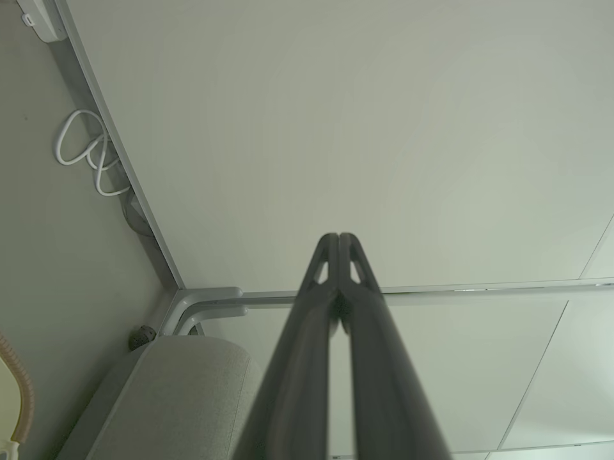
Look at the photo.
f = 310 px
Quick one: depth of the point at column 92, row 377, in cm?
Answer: 71 cm
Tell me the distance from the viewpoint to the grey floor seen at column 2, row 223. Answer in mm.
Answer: 537 mm
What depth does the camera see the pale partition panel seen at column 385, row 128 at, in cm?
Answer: 63 cm
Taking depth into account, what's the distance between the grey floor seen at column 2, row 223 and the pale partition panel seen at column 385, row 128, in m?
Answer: 0.69 m
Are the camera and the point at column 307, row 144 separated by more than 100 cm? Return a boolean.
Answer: false
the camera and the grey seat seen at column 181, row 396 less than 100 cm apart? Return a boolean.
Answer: true
